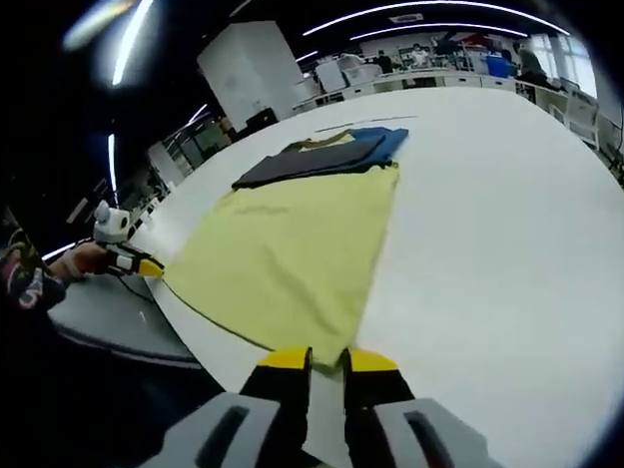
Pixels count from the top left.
Operator: What's the camera depth reading for point (196, 143)?
Robot: I'd estimate 492.8 centimetres.
Operator: How far is point (434, 330) away from point (371, 70)?
Robot: Somewhere around 270.1 centimetres.
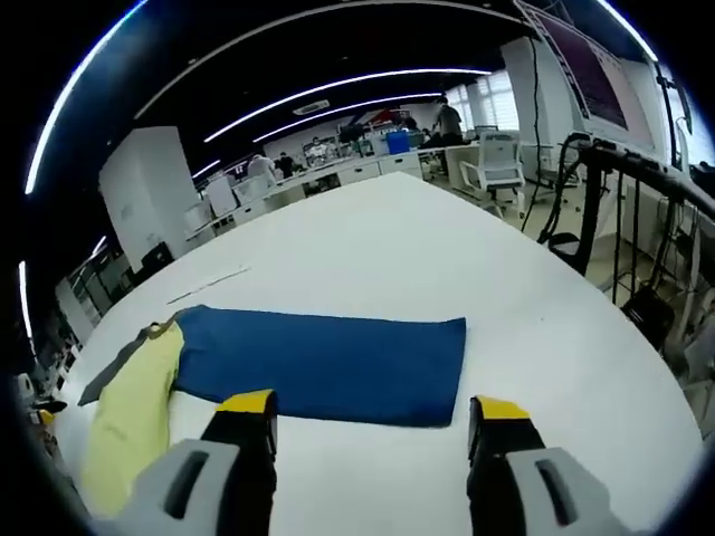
Operator: What's the camera depth reading for point (446, 419)?
Robot: I'd estimate 12.5 centimetres.
Operator: How far is point (446, 419) away from point (331, 123)?
Robot: Somewhere around 641.7 centimetres.
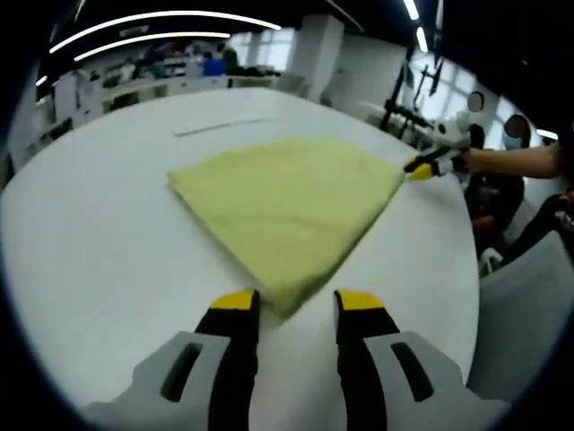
Operator: What's the camera depth reading for point (304, 327)?
Robot: I'd estimate 11.4 centimetres.
Operator: How far is point (174, 92) away from point (310, 277)?
Robot: Somewhere around 231.1 centimetres.
